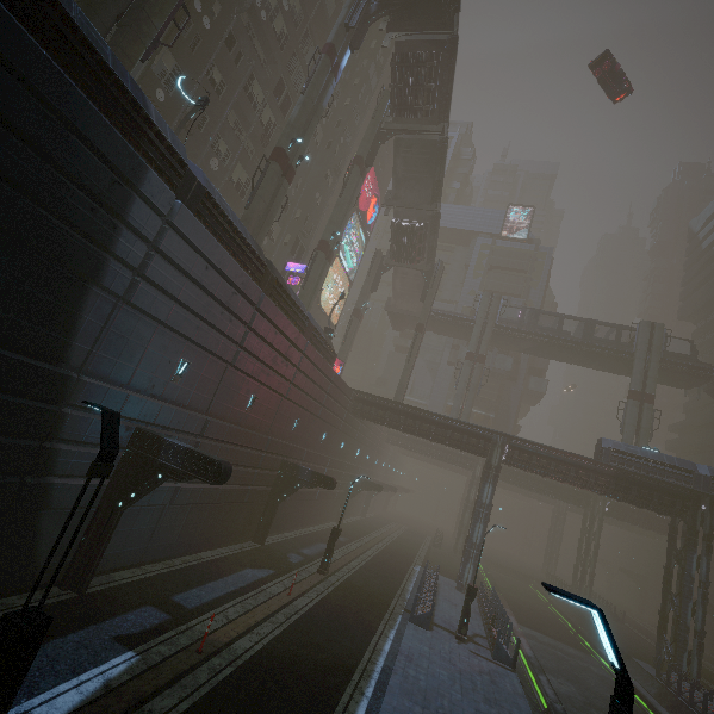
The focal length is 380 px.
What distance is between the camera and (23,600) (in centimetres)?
1001

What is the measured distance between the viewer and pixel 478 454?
31500 millimetres

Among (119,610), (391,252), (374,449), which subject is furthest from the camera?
(374,449)

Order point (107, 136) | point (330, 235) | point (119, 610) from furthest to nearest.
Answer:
1. point (330, 235)
2. point (119, 610)
3. point (107, 136)

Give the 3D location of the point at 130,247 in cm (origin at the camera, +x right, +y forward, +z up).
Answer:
(-640, 1064, 310)

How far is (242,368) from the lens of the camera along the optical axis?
56.4ft

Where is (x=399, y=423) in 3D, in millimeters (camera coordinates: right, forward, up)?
(3686, 33004, -5756)

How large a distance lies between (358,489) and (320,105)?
33667mm

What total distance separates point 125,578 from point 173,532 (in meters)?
2.83

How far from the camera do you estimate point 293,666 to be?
11.5 m

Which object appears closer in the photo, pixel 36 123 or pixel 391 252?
pixel 36 123

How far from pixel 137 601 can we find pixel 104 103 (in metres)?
14.4

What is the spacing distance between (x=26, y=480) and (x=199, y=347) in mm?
6472

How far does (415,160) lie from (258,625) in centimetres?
3775

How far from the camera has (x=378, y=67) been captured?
44.5 m

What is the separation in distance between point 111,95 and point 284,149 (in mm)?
14543

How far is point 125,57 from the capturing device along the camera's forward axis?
1342 cm

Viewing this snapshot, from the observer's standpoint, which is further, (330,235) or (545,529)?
(545,529)

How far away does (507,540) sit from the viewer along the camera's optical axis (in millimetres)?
79049

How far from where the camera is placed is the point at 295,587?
17.7m

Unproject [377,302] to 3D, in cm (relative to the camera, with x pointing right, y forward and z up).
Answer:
(418, 7941, 1142)

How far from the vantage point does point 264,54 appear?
3037 centimetres

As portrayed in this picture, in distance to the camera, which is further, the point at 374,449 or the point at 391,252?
the point at 374,449
